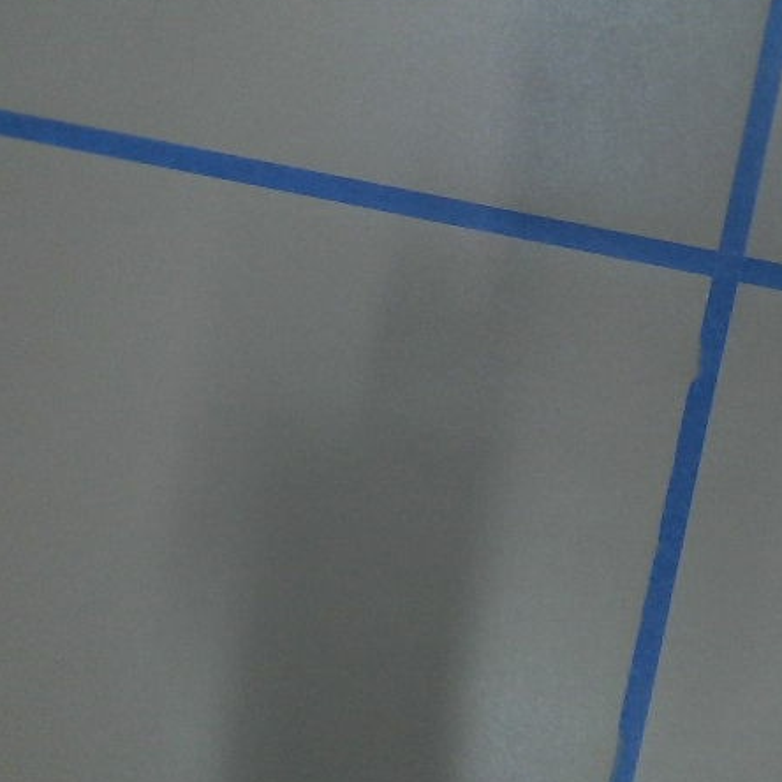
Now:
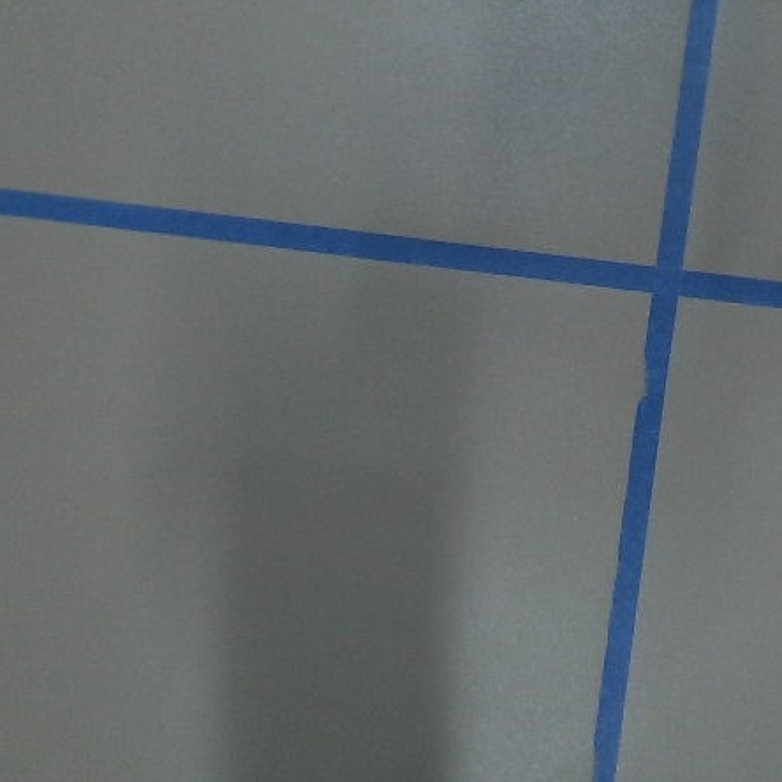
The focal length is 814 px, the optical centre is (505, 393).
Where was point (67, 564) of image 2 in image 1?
[100, 501]
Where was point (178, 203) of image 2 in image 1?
[248, 150]
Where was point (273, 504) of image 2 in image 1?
[315, 457]
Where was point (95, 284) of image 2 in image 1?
[158, 223]
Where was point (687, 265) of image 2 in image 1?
[750, 251]
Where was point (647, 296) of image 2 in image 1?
[706, 280]
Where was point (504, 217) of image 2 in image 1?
[571, 190]
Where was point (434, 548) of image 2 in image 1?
[473, 516]
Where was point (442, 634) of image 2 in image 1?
[474, 605]
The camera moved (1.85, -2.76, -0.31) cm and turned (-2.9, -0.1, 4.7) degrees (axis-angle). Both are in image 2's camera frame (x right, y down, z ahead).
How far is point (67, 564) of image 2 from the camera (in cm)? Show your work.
Match in image 1: (100, 501)
Lens distortion: small
Corrected for the turn = (100, 501) rotated by (2.9, 0.1, -4.7) degrees = (113, 492)
Disparity in y = 492 - 564 = -72 px
Pixels from centre = 492 - 393 = 99 px
Depth = (focal length * move down - pixels from centre * move ahead) / disparity = (814 * (-2.76) - 99 * (-0.31)) / (-72) = (-2246.64 - (-30.69)) / (-72) = -2215.95 / (-72) = 30.8 cm
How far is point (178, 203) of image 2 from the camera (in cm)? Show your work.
Match in image 1: (248, 150)
Lens distortion: small
Corrected for the turn = (248, 150) rotated by (2.9, 0.1, -4.7) degrees = (224, 127)
Disparity in y = 127 - 203 = -76 px
Pixels from centre = 127 - 393 = -266 px
Depth = (focal length * move down - pixels from centre * move ahead) / disparity = (814 * (-2.76) - (-266) * (-0.31)) / (-76) = (-2246.64 - 82.46) / (-76) = -2329.1 / (-76) = 30.6 cm
